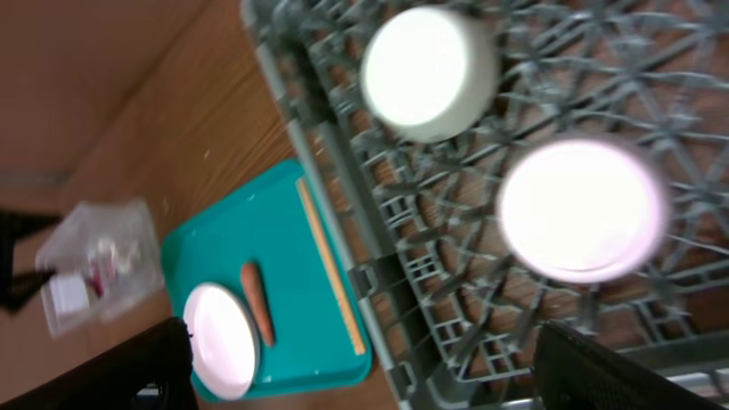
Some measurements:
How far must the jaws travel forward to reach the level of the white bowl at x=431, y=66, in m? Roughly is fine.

0.24 meters

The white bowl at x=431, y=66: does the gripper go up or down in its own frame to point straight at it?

up

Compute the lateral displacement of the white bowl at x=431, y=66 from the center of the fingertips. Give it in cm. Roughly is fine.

right: 5 centimeters

